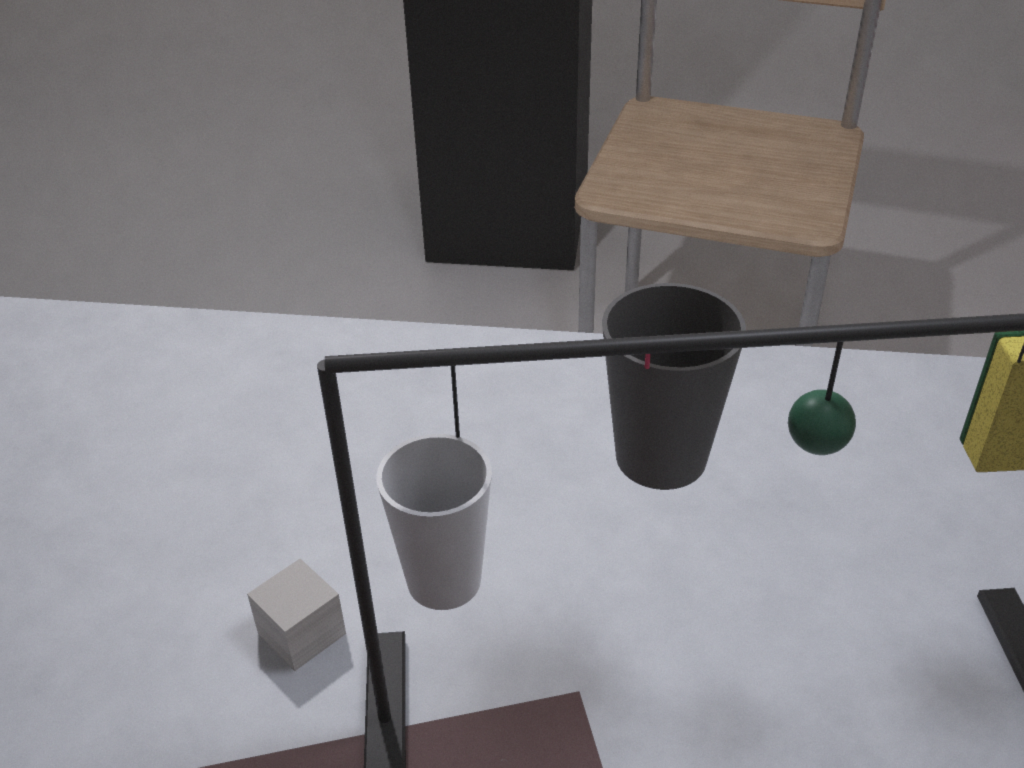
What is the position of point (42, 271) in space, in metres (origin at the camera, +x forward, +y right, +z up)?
(2.529, -1.062, 0.254)

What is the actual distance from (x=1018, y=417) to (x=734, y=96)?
2581 mm

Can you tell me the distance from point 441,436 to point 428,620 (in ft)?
1.040

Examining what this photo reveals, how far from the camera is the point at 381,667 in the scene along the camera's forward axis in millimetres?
799

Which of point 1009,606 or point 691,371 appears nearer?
point 691,371

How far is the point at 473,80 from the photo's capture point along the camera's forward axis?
2.218 m

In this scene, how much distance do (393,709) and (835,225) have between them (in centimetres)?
121.0

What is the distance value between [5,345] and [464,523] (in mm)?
803

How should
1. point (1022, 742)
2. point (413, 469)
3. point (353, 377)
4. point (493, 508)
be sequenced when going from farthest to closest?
1. point (353, 377)
2. point (493, 508)
3. point (1022, 742)
4. point (413, 469)

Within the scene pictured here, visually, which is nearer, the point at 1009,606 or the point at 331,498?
the point at 1009,606

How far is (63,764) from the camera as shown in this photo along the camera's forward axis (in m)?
0.836

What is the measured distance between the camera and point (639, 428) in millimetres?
678

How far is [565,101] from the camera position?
7.291 ft

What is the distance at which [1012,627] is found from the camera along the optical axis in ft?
2.937

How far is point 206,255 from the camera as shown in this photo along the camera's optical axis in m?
2.565

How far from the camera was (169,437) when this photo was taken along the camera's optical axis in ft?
3.624

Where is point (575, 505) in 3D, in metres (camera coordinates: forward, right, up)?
(1.025, 0.058, -0.111)

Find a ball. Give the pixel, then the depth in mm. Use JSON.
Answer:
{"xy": [821, 422], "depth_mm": 657}
